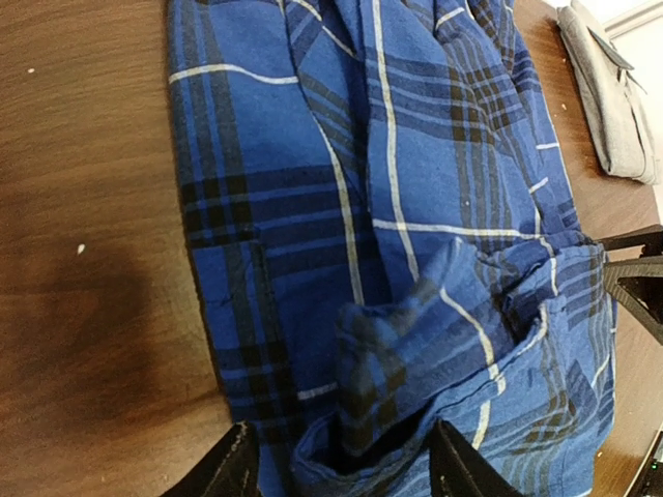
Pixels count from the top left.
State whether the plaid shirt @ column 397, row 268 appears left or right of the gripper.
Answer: right
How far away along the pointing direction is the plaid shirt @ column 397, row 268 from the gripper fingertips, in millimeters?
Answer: approx. 49 mm
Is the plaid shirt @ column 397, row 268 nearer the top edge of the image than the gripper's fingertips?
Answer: yes
